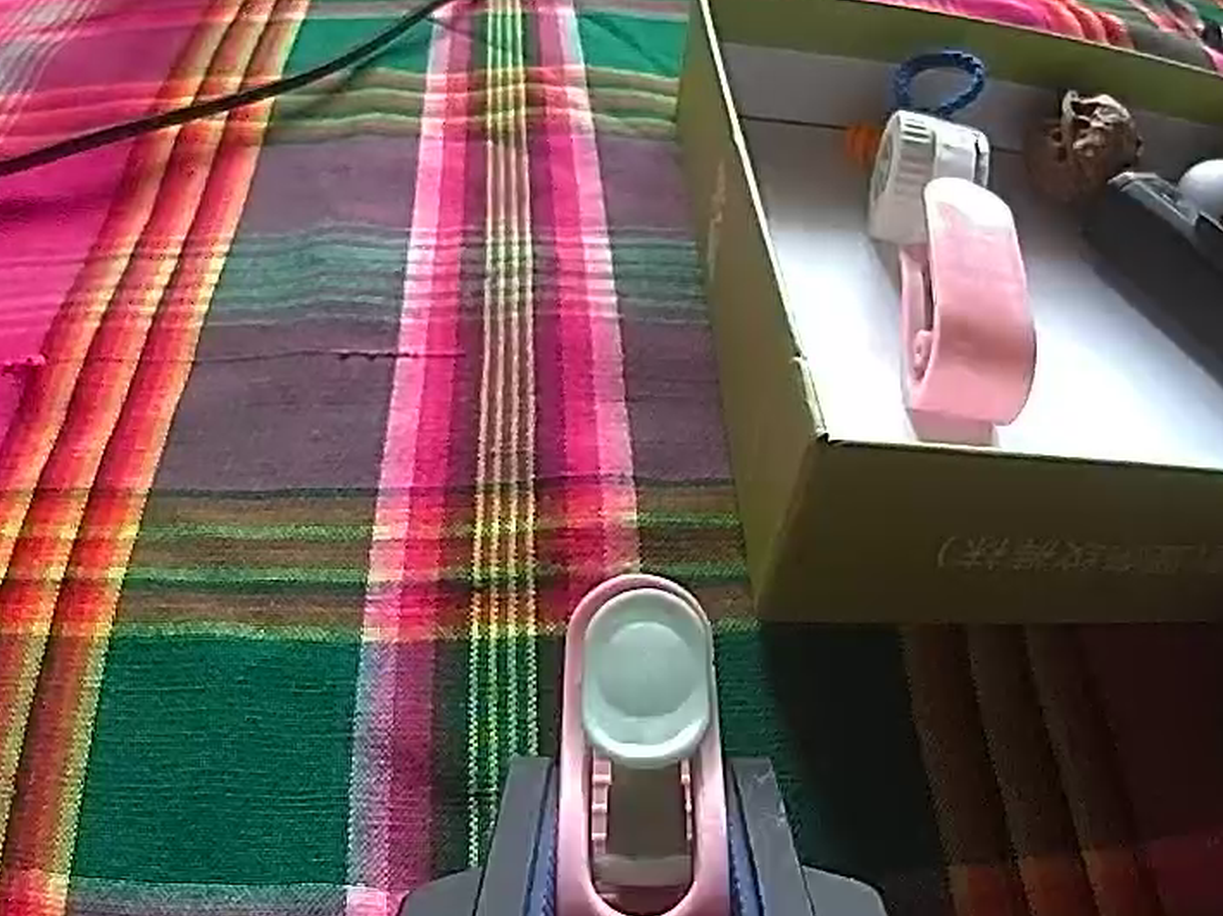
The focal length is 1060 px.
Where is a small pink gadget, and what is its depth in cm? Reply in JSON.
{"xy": [640, 739], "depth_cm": 11.2}
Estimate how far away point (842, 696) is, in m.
0.144
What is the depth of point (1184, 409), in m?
0.190
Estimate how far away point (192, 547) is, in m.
0.148
